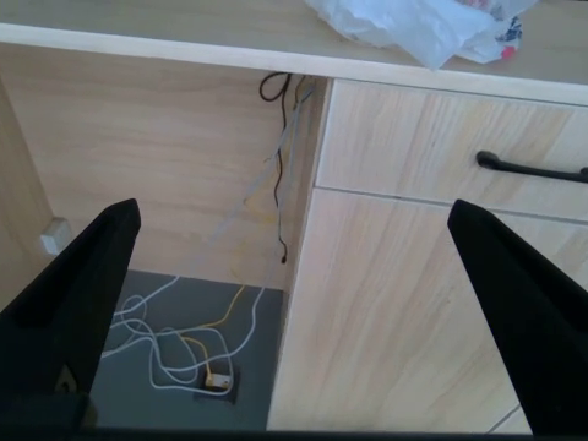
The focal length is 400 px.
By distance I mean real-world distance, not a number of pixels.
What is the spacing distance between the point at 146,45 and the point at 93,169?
2.577 feet

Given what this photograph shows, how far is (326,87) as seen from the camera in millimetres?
363

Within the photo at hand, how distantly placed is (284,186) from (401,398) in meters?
0.528

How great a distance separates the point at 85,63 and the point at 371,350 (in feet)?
2.672

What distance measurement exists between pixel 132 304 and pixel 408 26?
1.106 metres

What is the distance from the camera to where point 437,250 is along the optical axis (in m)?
0.468

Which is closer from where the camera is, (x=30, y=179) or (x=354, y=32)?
(x=354, y=32)

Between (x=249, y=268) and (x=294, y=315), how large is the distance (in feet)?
2.137

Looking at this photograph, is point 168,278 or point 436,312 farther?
point 168,278

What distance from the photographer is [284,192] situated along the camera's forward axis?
3.304 feet

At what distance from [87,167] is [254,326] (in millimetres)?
632

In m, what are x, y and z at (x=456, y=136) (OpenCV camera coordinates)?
(0.145, -0.075, 0.372)

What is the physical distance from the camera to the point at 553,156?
1.239ft

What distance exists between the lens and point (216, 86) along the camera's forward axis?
0.853 meters

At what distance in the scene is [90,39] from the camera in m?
0.340

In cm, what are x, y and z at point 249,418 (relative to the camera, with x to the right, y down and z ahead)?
(-11.4, 50.1, 99.9)

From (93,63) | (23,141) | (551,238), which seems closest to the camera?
(551,238)

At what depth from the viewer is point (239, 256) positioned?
3.885 feet

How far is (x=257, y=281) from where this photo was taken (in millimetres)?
1252

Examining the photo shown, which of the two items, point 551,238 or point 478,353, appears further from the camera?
point 478,353

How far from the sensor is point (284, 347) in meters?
0.645

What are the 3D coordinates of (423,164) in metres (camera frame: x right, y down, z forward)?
(0.123, -0.053, 0.394)

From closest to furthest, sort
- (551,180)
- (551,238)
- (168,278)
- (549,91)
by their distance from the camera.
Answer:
(549,91)
(551,180)
(551,238)
(168,278)
